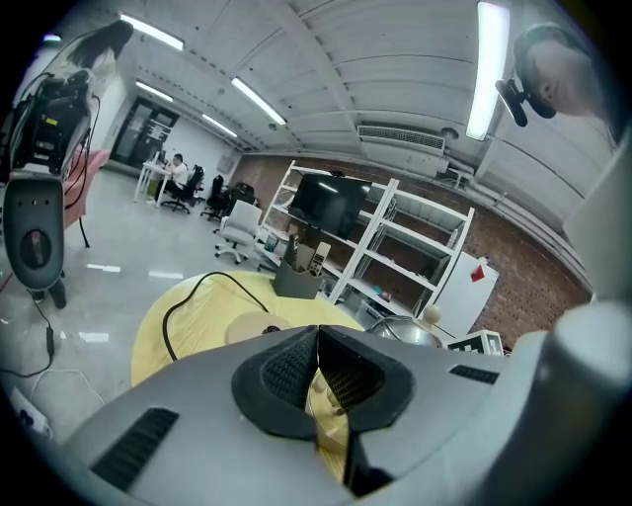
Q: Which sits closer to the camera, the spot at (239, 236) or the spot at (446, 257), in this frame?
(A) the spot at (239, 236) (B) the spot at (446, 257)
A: (B)
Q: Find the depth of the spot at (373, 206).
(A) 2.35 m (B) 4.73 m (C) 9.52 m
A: (A)
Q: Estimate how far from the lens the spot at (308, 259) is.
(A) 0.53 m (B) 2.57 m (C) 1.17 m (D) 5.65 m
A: (A)
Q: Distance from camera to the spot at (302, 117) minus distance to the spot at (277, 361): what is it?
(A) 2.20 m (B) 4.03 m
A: (A)
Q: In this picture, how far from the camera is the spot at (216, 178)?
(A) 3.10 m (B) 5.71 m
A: (A)
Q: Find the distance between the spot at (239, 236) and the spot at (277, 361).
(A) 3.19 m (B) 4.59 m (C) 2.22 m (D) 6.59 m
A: (C)
